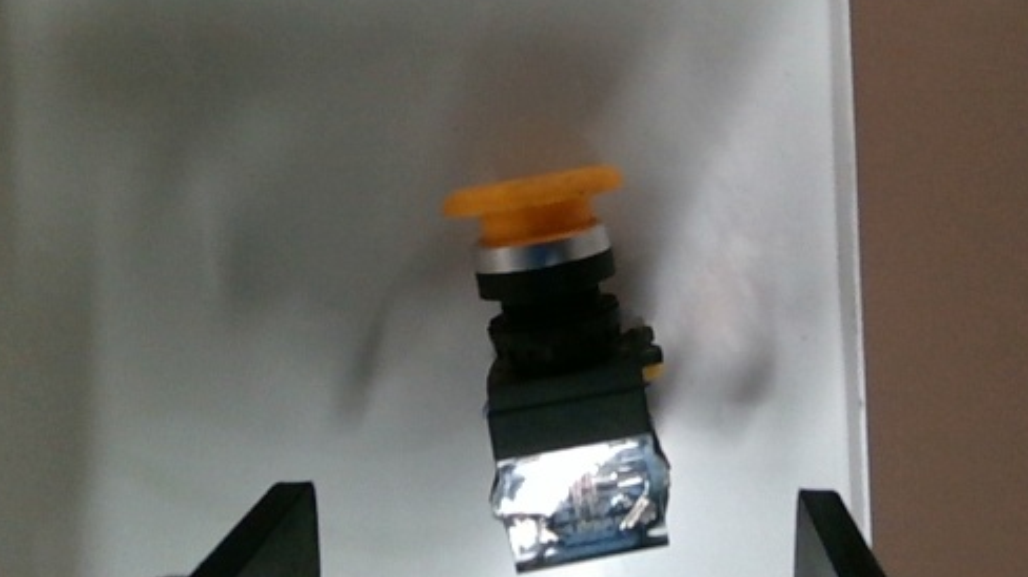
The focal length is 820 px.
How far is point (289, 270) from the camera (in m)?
0.193
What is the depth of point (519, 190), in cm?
17.9
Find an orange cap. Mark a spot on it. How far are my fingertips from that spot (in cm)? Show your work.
Where the fingertips would meet: pixel (564, 508), depth ≈ 16.4 cm
Orange cap: pixel (531, 209), depth ≈ 17.9 cm
Ahead = object depth − fingertip depth = 17.9 − 16.4 = 1.5 cm
Right of the fingertips ≈ -0.8 cm
Down from the fingertips ≈ -6.0 cm
Distance = √(ahead² + right² + down²) = √(1.5² + (-0.8)² + (-6.0)²) = 6.2 cm
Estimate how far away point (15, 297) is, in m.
0.190
